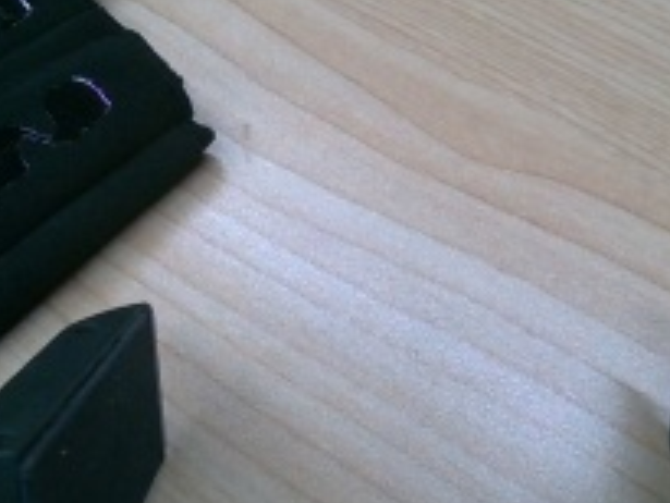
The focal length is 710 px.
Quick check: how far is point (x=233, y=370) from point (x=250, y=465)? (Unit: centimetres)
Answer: Around 1.5 centimetres.
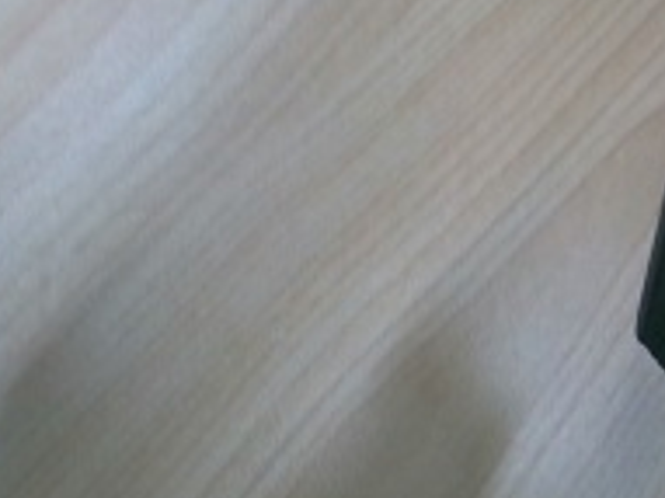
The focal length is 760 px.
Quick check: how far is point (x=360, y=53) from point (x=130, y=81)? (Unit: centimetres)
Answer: Around 4.2 centimetres.
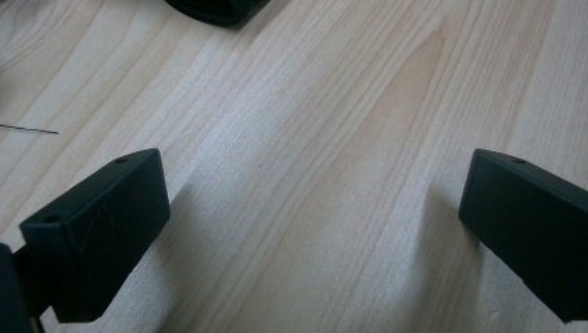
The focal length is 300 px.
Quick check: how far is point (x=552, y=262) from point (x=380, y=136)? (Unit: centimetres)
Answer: Around 5.9 centimetres.
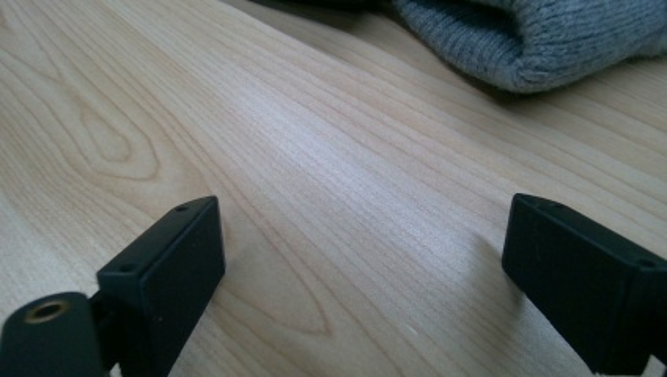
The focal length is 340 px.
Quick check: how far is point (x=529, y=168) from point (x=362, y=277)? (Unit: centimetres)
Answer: Around 7.0 centimetres.
